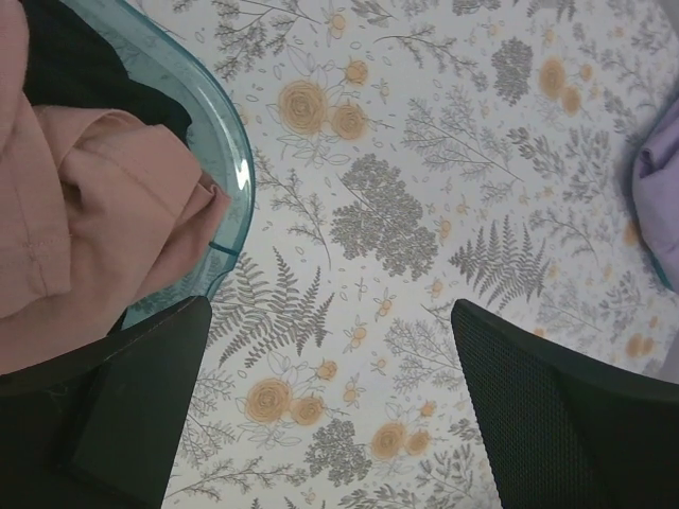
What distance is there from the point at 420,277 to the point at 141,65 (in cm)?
28.9

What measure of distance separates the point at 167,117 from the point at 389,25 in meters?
0.217

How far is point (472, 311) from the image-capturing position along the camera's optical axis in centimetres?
13.2

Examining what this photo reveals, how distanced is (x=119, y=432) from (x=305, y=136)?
10.49 inches

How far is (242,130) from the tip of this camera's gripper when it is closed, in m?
0.118

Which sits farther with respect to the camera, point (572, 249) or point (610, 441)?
point (572, 249)

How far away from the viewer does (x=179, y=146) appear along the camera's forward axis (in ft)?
0.668

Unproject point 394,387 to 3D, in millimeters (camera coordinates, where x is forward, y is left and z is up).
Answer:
(409, -62, -127)

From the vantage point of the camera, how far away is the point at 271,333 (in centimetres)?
33.7

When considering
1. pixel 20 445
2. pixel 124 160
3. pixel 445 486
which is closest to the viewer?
pixel 20 445

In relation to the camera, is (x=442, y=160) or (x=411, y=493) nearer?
(x=442, y=160)

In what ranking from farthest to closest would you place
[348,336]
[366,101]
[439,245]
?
[439,245] > [348,336] > [366,101]

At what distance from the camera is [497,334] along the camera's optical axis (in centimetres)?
11.0

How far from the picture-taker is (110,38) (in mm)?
192

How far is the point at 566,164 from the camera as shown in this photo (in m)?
0.467

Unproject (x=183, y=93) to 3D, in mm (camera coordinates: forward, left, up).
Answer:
(209, 75, 83)

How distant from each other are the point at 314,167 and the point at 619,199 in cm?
43.0

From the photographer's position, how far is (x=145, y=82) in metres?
0.205

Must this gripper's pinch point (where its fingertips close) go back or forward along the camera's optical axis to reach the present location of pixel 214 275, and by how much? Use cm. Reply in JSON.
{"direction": "forward", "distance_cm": 8.4}

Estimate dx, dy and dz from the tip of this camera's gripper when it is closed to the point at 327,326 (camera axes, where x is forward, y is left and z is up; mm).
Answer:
(211, 2, -40)

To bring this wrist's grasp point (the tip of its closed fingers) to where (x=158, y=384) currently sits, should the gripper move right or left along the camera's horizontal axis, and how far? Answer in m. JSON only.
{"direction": "left", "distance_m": 0.044}

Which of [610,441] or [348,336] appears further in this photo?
[348,336]

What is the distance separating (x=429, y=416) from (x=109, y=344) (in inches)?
15.84

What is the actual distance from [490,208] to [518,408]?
0.359 meters

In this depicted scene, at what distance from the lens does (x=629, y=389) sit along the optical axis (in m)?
0.071

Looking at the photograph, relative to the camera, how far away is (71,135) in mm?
181

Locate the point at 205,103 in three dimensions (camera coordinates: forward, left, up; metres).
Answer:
(0.210, 0.064, 0.078)
